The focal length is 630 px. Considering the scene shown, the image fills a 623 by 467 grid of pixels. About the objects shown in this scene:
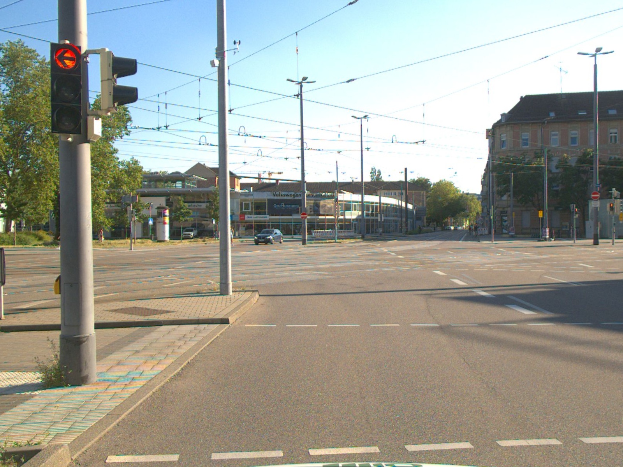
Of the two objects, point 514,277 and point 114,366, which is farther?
point 514,277

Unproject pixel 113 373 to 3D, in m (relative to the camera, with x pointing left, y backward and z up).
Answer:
(2.10, -6.80, -1.42)

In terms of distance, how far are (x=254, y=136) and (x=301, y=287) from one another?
466 inches

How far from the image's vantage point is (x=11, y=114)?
62199mm

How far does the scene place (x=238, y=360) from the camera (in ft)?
24.5

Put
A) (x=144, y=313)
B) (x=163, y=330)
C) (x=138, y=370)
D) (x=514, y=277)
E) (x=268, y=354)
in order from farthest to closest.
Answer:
(x=514, y=277) → (x=144, y=313) → (x=163, y=330) → (x=268, y=354) → (x=138, y=370)

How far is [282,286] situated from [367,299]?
344cm

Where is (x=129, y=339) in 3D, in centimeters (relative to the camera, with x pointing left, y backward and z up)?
(252, -886, -141)

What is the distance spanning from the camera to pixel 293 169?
5122cm

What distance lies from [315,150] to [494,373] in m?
26.0

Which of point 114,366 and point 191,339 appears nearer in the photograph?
point 114,366

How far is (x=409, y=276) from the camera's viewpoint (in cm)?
1997

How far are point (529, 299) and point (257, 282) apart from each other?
7.47 m

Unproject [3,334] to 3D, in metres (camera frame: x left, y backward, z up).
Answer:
(4.65, -9.73, -1.45)

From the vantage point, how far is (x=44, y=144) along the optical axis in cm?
6323

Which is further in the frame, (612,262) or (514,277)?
(612,262)

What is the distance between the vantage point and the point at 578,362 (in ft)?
24.6

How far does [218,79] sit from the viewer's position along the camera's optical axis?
44.5 ft

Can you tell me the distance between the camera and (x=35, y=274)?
2352cm

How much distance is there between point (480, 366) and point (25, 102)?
6604cm

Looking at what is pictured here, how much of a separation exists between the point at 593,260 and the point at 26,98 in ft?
189

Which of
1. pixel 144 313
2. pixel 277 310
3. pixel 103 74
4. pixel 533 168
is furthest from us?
pixel 533 168

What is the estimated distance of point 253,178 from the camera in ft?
185
